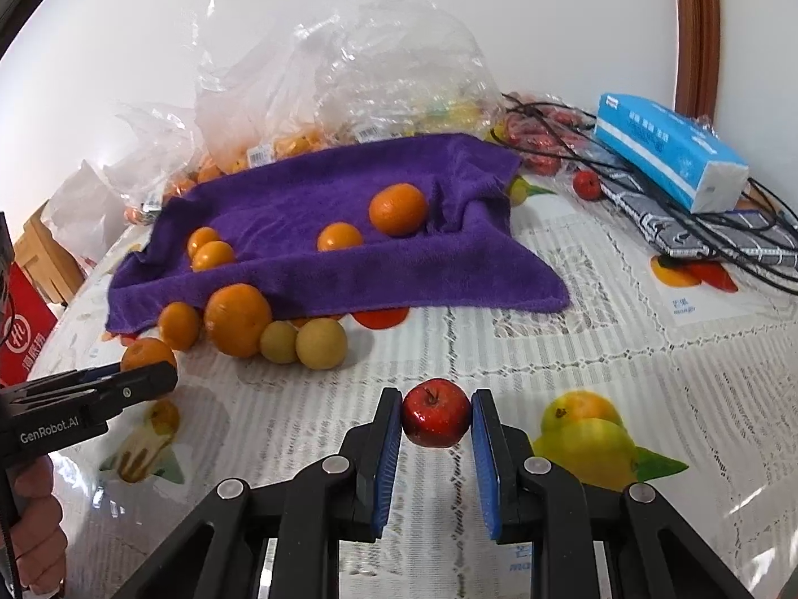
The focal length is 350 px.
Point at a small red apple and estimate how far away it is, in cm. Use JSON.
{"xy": [437, 407], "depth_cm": 10.9}
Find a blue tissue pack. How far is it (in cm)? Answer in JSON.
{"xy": [685, 160], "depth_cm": 21.6}
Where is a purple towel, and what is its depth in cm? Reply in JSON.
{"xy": [271, 213], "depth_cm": 31.7}
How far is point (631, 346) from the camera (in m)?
0.169
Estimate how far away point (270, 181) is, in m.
0.346
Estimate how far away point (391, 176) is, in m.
0.336
